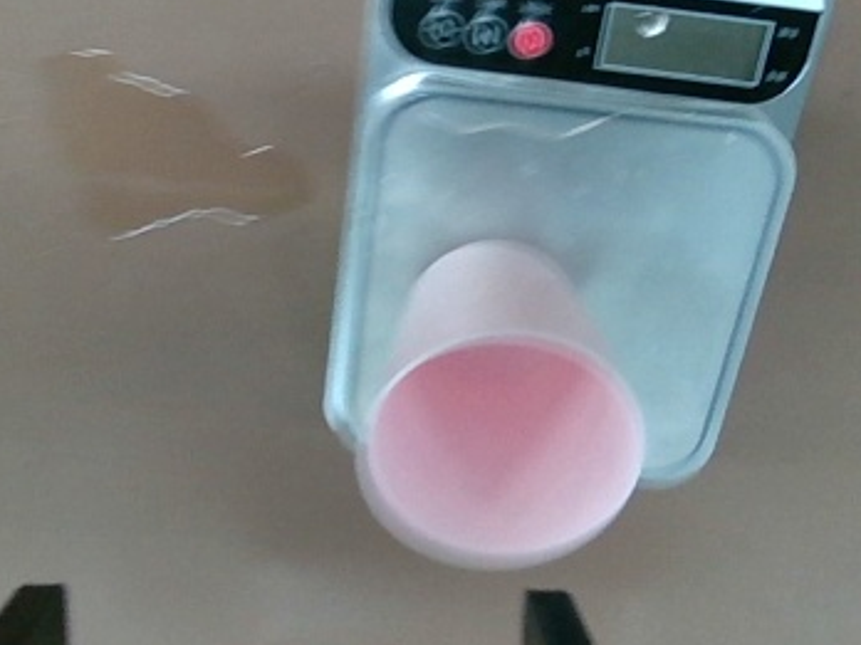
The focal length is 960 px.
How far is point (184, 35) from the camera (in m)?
0.338
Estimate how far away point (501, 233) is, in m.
0.329
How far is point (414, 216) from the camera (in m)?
0.330
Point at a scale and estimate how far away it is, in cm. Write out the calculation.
Pixel: (582, 90)
Opposite edges: (353, 170), (780, 224)
Apparent span = √((780 − 353)² + (224 − 170)²) = 430 px
Physical span ≈ 14.6 cm
Depth = focal length × physical span ÷ apparent span = 960 × 14.6 ÷ 430 = 32.6 cm
